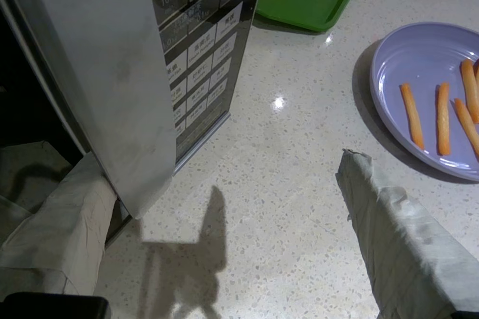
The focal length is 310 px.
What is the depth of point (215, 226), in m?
0.272
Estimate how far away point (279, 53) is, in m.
0.355
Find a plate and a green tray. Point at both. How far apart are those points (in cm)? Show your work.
Plate: at (421, 51), depth ≈ 35.3 cm
Green tray: at (312, 15), depth ≈ 37.5 cm
Gap across the image ≈ 13.2 cm
Depth gap = 37.5 − 35.3 = 2.2 cm
Straight-line distance = √(gap across the image² + depth gap²) = √(13.2² + 2.2²) = 13.4 cm
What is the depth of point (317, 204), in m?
0.289
